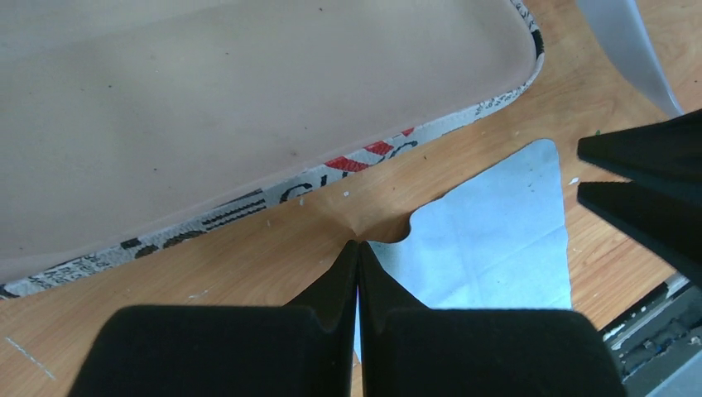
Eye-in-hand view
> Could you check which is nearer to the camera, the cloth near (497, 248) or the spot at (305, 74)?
the spot at (305, 74)
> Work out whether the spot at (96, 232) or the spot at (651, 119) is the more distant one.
the spot at (651, 119)
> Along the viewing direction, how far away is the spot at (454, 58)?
approx. 0.110 m
